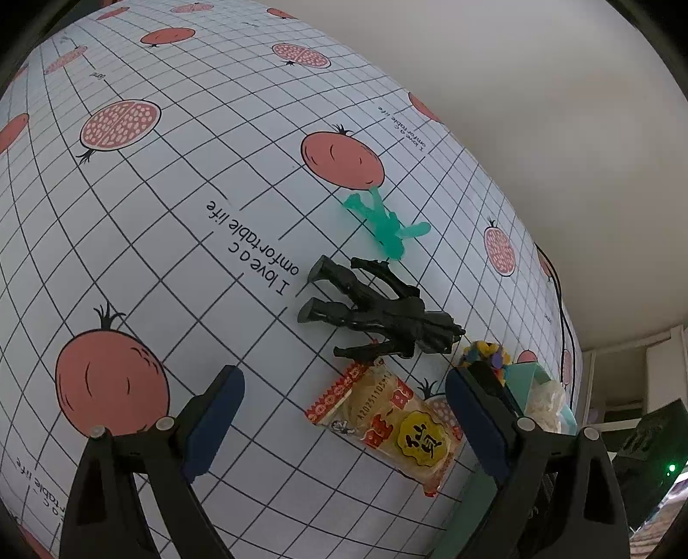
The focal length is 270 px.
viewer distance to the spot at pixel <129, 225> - 0.108 m
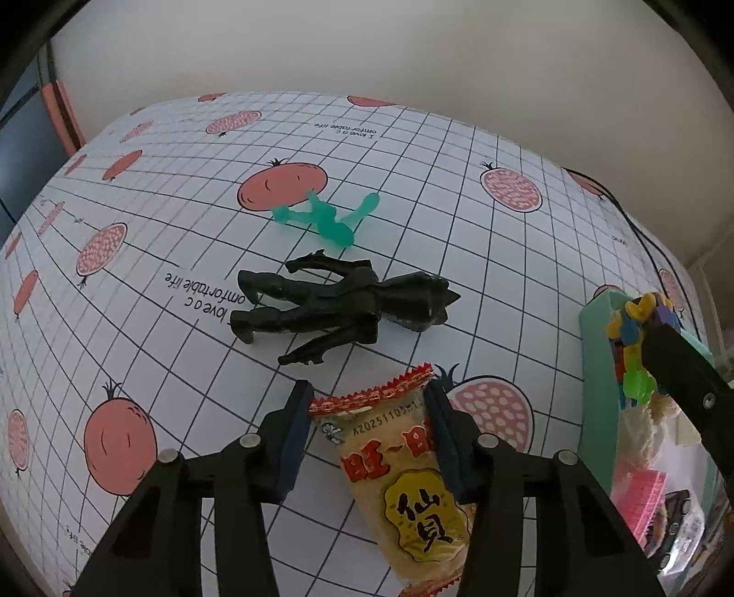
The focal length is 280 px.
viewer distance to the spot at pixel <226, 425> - 0.116 m
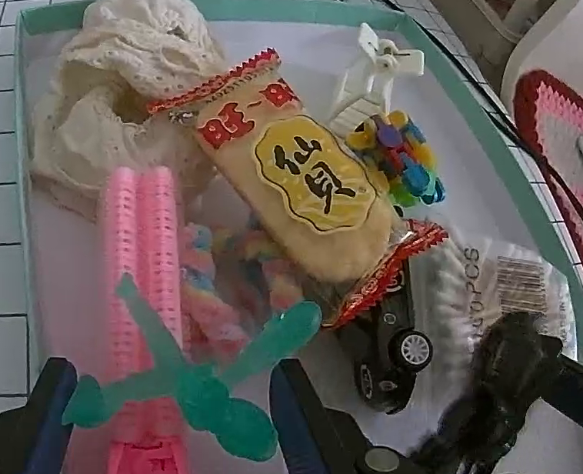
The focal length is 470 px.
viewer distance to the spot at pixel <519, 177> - 0.226 m
